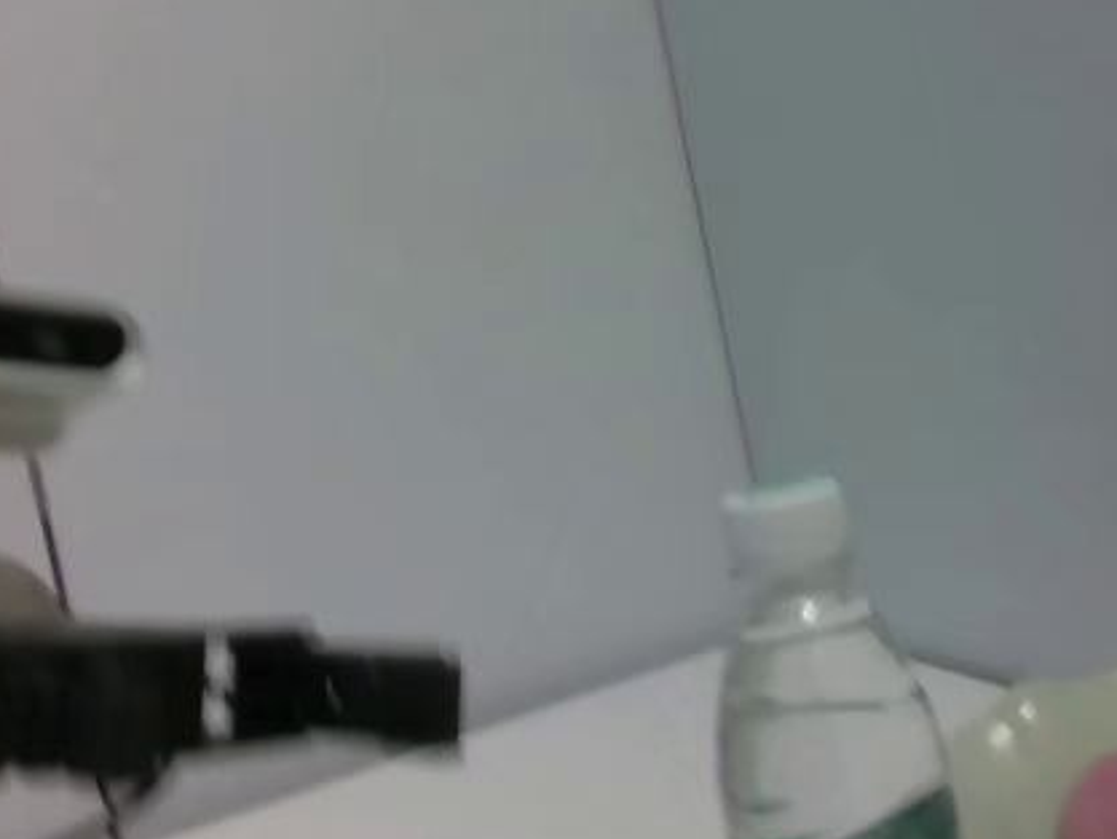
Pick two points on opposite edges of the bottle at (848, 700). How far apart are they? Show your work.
Real size: about 5.2 cm
Opposite edges: (719, 723), (922, 688)
Size in pixels = sqrt((922 - 719)^2 + (723 - 688)^2) = 206 px
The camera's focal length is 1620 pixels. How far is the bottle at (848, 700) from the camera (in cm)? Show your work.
Depth = focal length * real size / size in pixels = 1620 * 5.2 / 206 = 40.9 cm
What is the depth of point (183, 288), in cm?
82.0
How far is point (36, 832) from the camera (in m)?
0.784
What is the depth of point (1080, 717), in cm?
58.4
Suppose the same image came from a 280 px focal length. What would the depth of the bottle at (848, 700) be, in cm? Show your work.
Depth = focal length * real size / size in pixels = 280 * 5.2 / 206 = 7.1 cm
